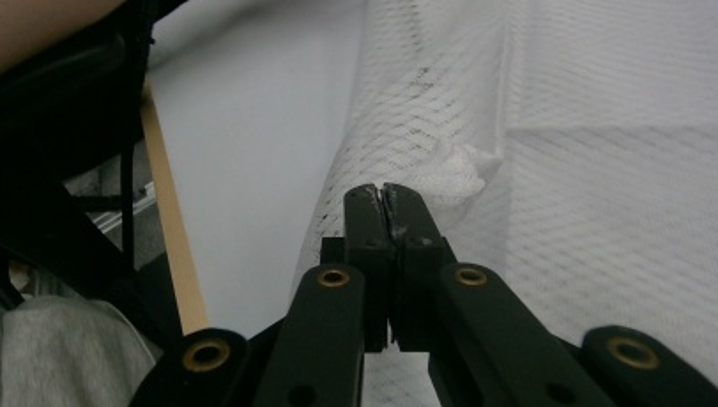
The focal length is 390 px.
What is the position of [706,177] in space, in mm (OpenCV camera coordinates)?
(146, -11, 161)

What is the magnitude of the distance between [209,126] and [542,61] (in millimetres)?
231

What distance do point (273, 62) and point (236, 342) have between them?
0.29m

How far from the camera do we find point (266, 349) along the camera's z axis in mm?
64

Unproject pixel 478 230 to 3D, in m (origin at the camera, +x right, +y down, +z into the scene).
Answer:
(0.054, 0.013, 0.176)

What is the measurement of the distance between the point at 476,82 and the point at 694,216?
10.6 cm

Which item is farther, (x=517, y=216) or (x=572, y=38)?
(x=572, y=38)

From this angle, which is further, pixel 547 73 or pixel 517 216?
pixel 547 73

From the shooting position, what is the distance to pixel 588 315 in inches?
5.44

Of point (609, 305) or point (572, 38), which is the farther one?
point (572, 38)

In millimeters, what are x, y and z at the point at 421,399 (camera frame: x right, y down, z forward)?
(22, 70, 136)

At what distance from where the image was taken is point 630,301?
0.14 meters

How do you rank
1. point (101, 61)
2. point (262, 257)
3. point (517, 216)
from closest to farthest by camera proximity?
1. point (517, 216)
2. point (262, 257)
3. point (101, 61)

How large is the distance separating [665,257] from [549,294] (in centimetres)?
4.8

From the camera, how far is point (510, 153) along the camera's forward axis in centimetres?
19.3

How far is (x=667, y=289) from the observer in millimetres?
144

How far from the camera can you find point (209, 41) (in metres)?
0.36

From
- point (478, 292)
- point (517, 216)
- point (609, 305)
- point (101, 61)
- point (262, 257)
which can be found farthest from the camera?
point (101, 61)

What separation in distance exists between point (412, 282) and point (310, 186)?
153 mm

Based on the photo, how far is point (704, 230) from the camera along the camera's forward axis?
0.15 metres

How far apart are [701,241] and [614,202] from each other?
1.26 inches

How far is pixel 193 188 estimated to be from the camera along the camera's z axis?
25.8 centimetres

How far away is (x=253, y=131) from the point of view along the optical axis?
0.887 feet
